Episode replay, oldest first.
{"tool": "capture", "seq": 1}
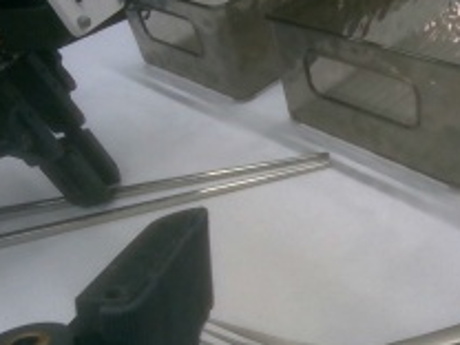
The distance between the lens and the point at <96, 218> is thirty-two centimetres.
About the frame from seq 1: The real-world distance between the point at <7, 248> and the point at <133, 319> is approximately twenty-eight centimetres.
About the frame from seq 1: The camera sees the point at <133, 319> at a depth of seven centimetres.
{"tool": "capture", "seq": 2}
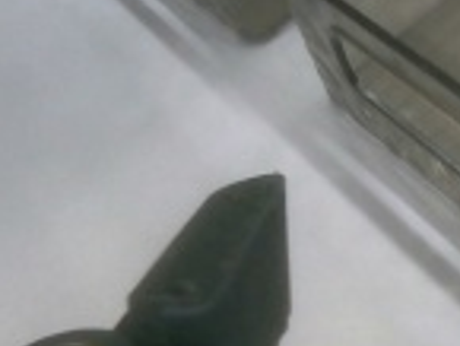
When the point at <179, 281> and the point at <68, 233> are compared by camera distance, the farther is the point at <68, 233>.
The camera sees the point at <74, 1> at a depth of thirty-eight centimetres.
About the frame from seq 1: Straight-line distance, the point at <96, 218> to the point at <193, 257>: twenty-four centimetres.
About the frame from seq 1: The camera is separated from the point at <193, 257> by nine centimetres.
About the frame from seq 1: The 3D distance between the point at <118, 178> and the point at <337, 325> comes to nineteen centimetres.
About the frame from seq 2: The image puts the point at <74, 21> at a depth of thirty-seven centimetres.
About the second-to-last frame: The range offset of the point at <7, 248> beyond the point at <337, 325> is eleven centimetres.
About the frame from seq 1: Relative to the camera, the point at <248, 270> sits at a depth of twenty-five centimetres.
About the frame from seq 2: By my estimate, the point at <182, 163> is twenty-nine centimetres from the camera.
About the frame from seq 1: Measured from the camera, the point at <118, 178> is thirty-four centimetres away.
